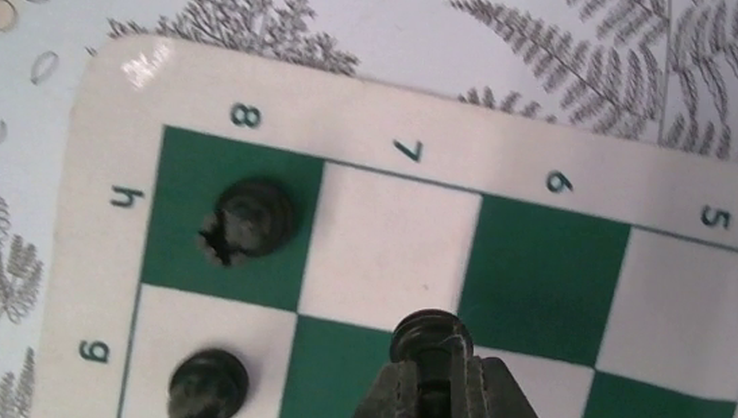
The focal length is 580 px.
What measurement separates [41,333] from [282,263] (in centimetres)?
5.9

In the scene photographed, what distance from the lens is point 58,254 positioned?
0.14 m

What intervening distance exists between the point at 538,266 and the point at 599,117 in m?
0.04

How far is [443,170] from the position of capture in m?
0.13

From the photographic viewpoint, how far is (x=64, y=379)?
0.477 feet

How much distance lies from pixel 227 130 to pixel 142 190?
0.078 feet

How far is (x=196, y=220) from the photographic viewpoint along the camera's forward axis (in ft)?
0.45

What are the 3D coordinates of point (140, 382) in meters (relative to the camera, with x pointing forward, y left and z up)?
(0.145, 0.053, -0.041)

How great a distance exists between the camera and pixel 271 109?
0.439ft

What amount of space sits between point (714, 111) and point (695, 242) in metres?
0.03

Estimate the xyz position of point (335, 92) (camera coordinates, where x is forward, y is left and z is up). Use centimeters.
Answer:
(13.3, 0.7, 2.7)

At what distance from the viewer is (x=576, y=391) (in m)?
0.14

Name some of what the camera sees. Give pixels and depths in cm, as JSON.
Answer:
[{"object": "knight", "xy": [203, 390], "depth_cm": 12.9}, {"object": "rook", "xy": [251, 221], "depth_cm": 11.4}]

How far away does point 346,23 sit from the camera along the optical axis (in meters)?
0.13

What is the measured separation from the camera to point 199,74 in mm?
133
